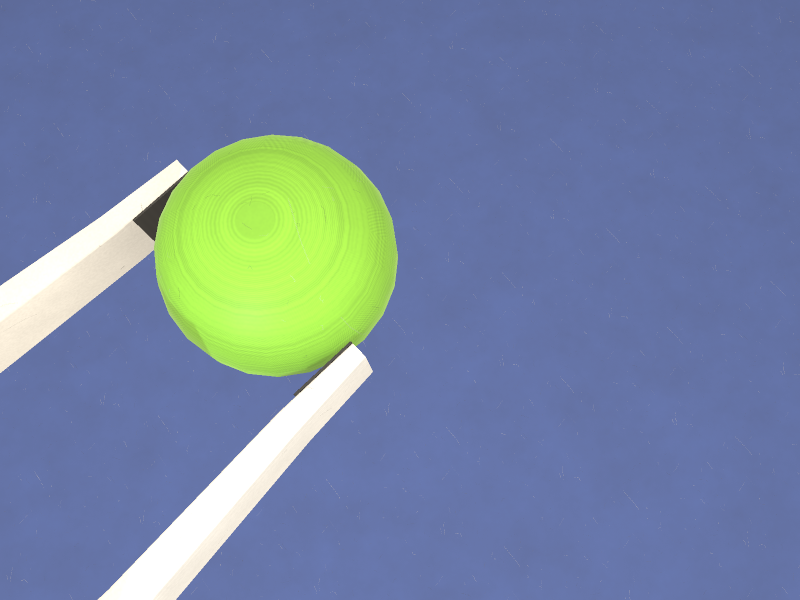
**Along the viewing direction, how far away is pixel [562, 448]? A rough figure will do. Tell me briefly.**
About 1.1 metres from the camera.

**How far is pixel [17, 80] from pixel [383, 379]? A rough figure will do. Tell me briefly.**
0.7 metres or so.

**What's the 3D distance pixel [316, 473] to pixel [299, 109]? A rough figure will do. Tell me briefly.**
Just about 0.5 metres.

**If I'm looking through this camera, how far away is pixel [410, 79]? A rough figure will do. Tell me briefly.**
Roughly 1.3 metres.

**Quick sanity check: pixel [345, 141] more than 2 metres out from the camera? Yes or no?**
no

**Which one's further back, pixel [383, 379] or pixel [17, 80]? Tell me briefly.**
Pixel [17, 80], by depth.

